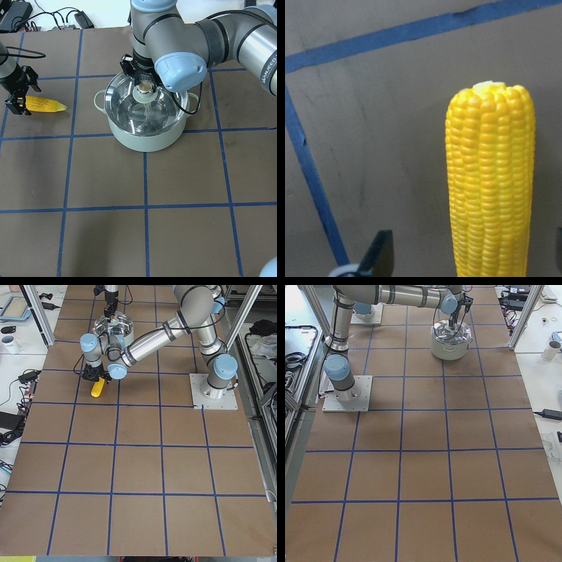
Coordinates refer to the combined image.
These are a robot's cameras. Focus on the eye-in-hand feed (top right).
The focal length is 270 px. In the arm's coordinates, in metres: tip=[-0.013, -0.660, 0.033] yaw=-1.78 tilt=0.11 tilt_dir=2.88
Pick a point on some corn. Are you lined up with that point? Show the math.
Corn: pixel (490, 185)
Going straight down, the gripper lands at: (472, 235)
Error right in the picture ≈ 0.008 m
Error up in the picture ≈ 0.040 m
Picture right, in the arm's axes = (cos(yaw), sin(yaw)) = (cos(-1.78), sin(-1.78)) = (-0.208, -0.978)
Picture up, in the arm's axes = (-sin(yaw), cos(yaw)) = (0.978, -0.208)
Move = error right × picture right + error up × picture up = 0.008 × (-0.208, -0.978) + 0.040 × (0.978, -0.208) = (0.037, -0.016) m
Goal = tip + move = (-0.013, -0.660) + (0.037, -0.016) = (0.024, -0.676) m
Length of the move = √(0.037² + (-0.016)²) = 0.040 m
Lined up (within 0.02 m)? 0.040 ≥ 0.02, so no
